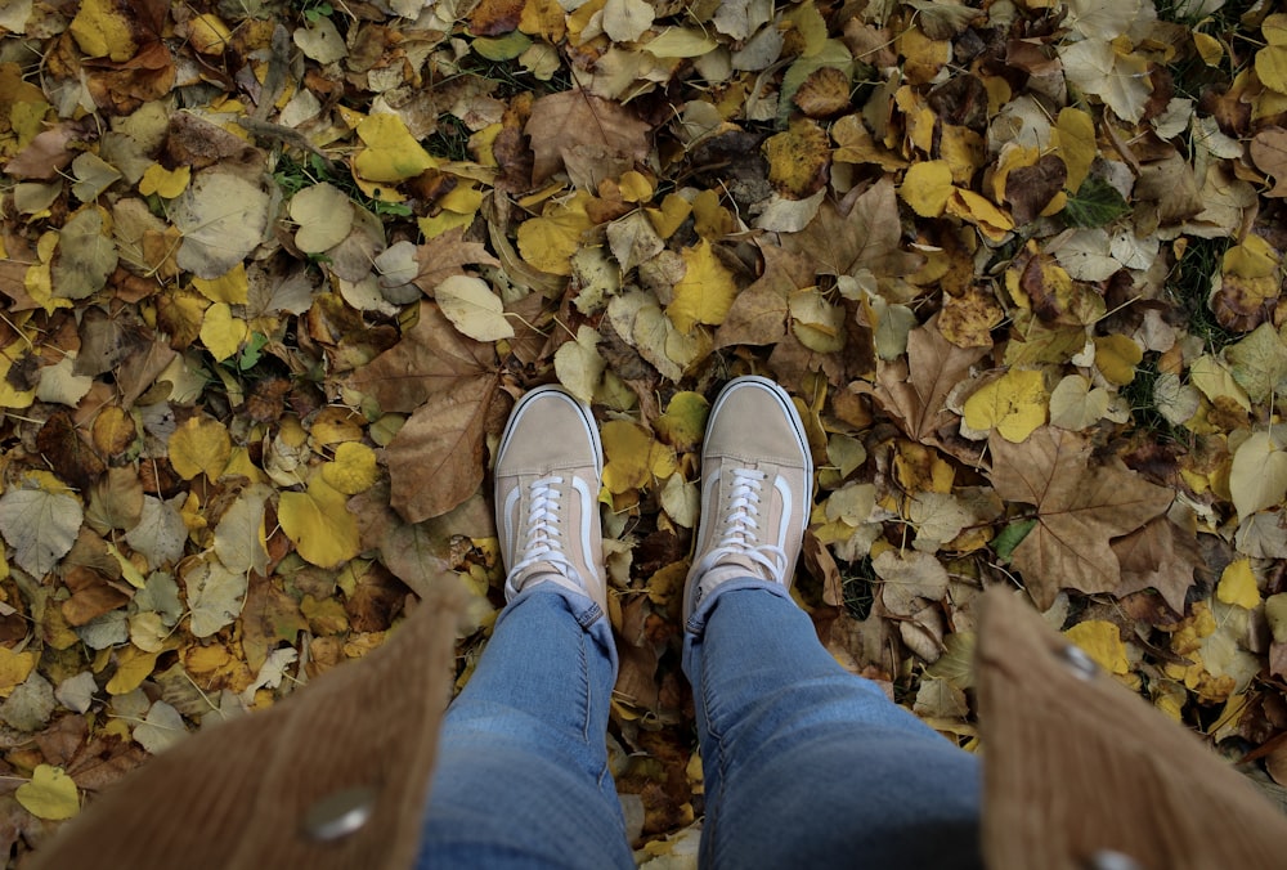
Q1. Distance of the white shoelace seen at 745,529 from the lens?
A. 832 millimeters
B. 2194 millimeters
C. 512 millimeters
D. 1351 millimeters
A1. A.

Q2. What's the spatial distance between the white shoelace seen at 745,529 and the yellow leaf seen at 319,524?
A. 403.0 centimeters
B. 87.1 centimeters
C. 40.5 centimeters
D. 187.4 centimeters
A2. C.

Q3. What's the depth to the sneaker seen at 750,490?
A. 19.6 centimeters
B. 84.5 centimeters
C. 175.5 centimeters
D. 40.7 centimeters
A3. B.

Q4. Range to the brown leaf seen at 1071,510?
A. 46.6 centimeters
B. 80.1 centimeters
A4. B.

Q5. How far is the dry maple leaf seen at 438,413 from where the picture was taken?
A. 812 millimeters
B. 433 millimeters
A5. A.

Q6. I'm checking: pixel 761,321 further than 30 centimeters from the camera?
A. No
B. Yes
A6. B.

